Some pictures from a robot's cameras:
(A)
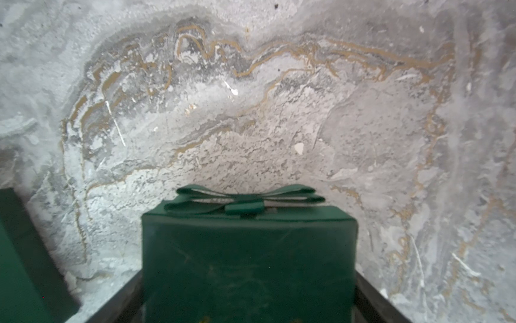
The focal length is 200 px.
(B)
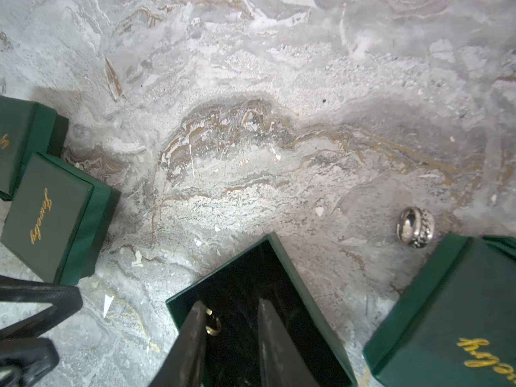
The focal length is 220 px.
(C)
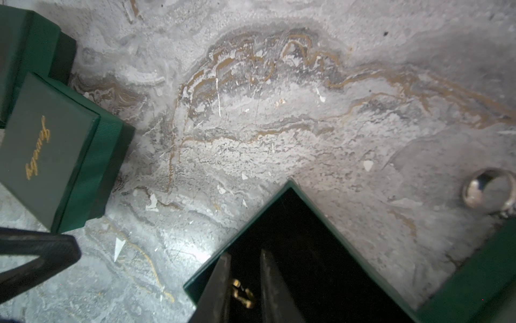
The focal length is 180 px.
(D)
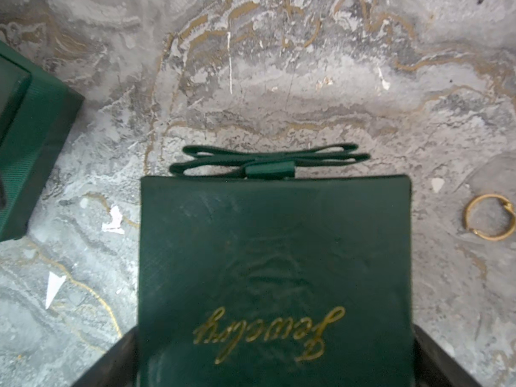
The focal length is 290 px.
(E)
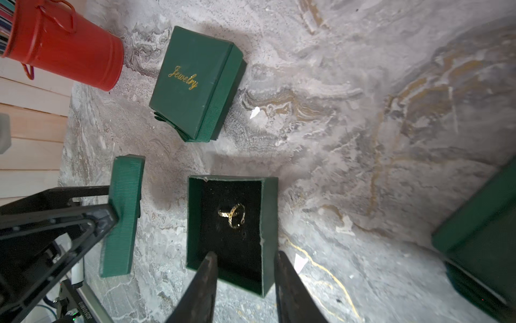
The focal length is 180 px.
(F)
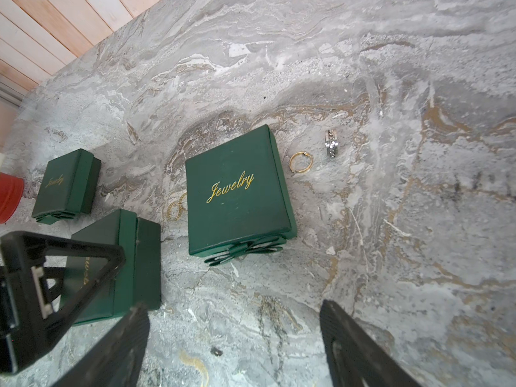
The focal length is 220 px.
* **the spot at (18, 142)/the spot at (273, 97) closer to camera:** the spot at (273, 97)
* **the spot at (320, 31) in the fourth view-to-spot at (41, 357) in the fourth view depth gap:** 3.9 centimeters
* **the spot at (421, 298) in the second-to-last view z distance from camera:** 11.4 centimeters
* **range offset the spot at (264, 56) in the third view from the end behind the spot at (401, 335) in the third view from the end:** 5.0 centimeters
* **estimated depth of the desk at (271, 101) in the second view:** 17.5 centimeters
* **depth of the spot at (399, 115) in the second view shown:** 15.6 centimeters
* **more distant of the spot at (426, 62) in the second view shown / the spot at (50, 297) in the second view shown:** the spot at (426, 62) in the second view shown
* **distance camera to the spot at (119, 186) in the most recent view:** 28.4 centimeters
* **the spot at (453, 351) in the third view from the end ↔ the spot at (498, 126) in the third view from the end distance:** 9.5 centimeters
